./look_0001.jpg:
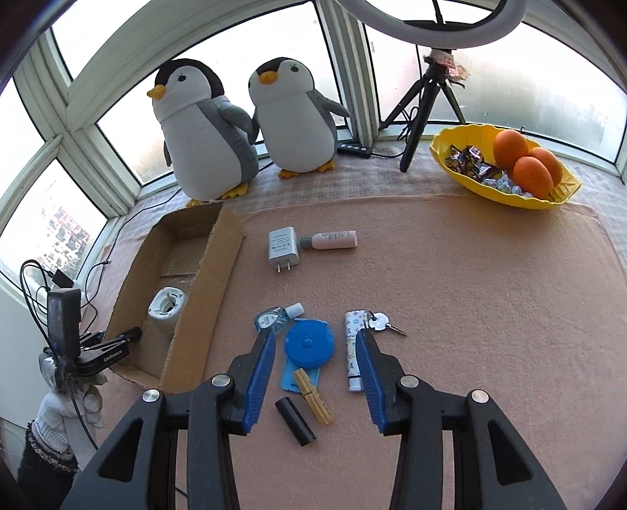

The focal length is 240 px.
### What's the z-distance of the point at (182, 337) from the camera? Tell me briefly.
It's 22.0cm away.

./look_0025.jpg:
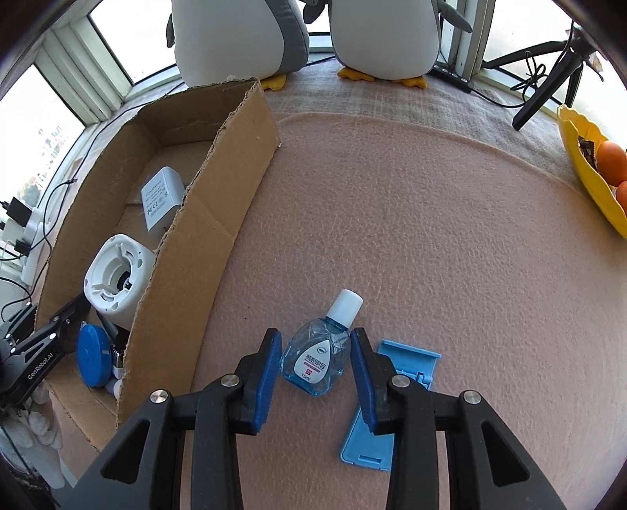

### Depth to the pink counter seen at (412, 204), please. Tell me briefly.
It's roughly 15.3cm from the lens.

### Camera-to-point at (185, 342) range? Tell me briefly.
Depth: 11.9cm.

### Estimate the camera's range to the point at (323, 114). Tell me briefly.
Its depth is about 18.9cm.

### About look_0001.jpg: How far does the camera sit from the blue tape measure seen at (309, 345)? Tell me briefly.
Around 22.7cm.

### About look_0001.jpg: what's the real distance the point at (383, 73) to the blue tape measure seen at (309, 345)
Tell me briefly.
The distance is about 45.8cm.

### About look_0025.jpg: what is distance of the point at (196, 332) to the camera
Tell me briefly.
That's 12.9cm.

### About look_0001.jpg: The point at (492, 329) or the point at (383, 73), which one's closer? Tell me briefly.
That would be the point at (492, 329).

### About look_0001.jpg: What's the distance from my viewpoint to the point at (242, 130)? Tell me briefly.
The depth is 35.1cm.

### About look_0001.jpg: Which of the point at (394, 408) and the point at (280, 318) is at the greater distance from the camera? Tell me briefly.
That's the point at (280, 318).

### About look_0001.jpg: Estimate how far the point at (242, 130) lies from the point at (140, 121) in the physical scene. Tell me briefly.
I'd say 34.6cm.

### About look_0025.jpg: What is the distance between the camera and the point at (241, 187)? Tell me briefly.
Roughly 14.2cm.

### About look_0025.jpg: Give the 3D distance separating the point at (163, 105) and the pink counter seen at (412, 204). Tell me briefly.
I get 23.7cm.

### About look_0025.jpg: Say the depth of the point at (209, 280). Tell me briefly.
About 13.3cm.

